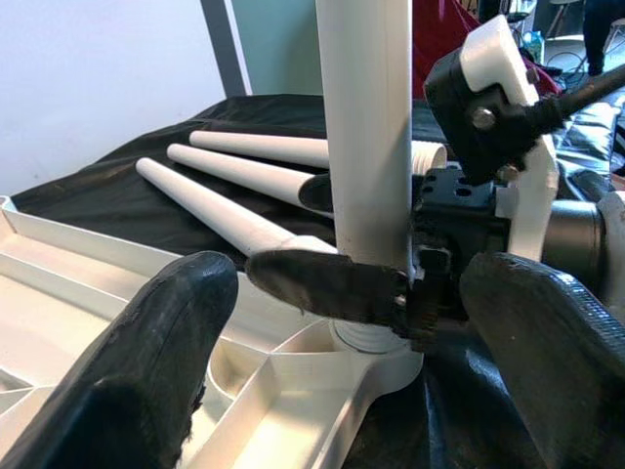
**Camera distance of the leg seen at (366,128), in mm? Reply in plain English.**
The range from the camera to the leg seen at (366,128) is 161 millimetres.

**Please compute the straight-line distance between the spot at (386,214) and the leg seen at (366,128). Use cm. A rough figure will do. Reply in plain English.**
The segment joining the spot at (386,214) and the leg seen at (366,128) has a length of 4 centimetres.

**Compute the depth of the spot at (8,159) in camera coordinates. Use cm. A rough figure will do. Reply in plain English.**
The spot at (8,159) has a depth from the camera of 57 centimetres.

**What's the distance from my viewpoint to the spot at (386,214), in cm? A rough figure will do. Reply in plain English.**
The distance from the camera to the spot at (386,214) is 18 centimetres.

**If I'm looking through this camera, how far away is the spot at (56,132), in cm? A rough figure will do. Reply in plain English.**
In this image, the depth of the spot at (56,132) is roughly 62 centimetres.

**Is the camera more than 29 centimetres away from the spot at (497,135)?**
no

